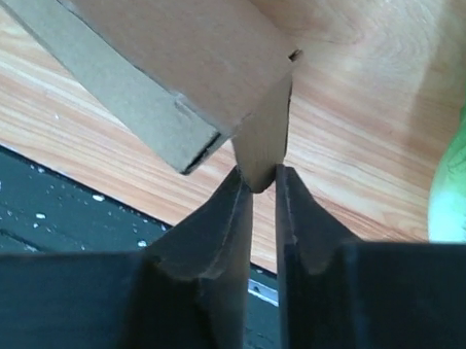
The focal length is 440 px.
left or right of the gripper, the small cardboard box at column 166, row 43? Left
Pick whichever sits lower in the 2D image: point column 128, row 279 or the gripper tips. Point column 128, row 279
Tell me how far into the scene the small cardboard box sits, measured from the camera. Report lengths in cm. 12.1 centimetres
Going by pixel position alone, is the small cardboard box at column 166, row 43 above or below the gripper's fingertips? Above
